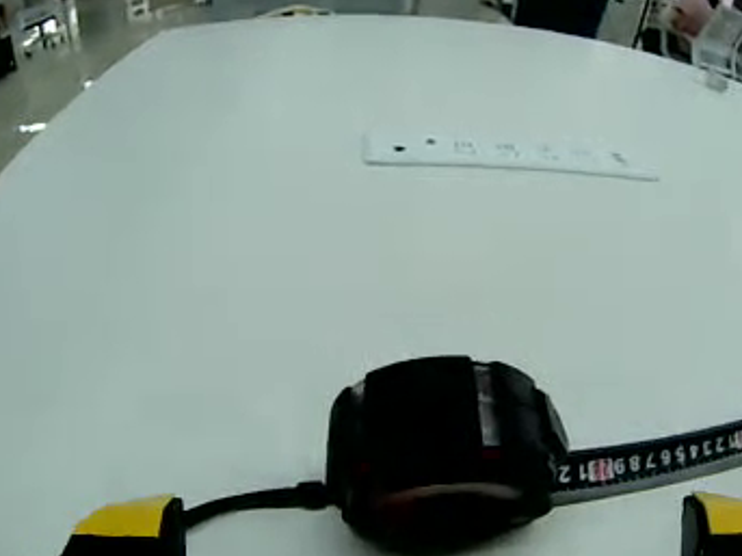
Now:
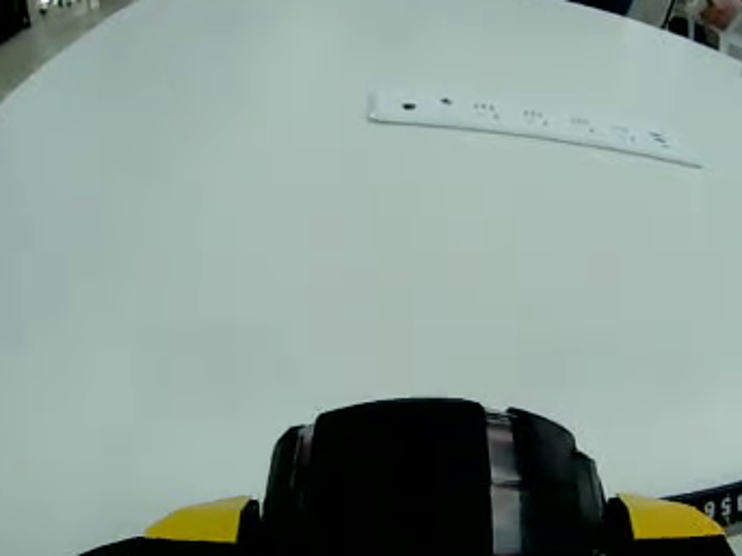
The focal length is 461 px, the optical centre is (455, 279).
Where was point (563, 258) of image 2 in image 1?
[535, 268]
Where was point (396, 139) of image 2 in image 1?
[383, 179]
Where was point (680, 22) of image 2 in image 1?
[652, 33]
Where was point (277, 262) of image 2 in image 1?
[303, 285]
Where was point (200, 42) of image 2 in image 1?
[202, 91]
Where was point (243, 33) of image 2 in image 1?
[241, 81]
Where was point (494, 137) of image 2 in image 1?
[473, 169]
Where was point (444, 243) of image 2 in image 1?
[437, 262]
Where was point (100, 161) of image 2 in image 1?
[131, 205]
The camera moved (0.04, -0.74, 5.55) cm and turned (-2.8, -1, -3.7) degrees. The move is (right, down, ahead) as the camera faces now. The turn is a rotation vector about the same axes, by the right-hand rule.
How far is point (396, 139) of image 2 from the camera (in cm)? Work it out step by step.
Same point in image 1: (383, 179)
Lens distortion: small
With the camera's turn undone = (383, 179) rotated by (2.8, 1, 3.7) degrees = (398, 151)
Disparity in y = 151 - 139 = 12 px
Pixels from centre = 151 - 279 = -128 px
Depth = (focal length * move down - pixels from centre * move ahead) / disparity = (461 * (-0.74) - (-128) * 5.55) / 12 = (-341.14 - (-710.4)) / 12 = 369.26 / 12 = 30.8 cm
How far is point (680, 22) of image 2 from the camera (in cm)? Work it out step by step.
Same point in image 1: (652, 33)
Lens distortion: too large to triangulate
Depth ≈ 274.2 cm
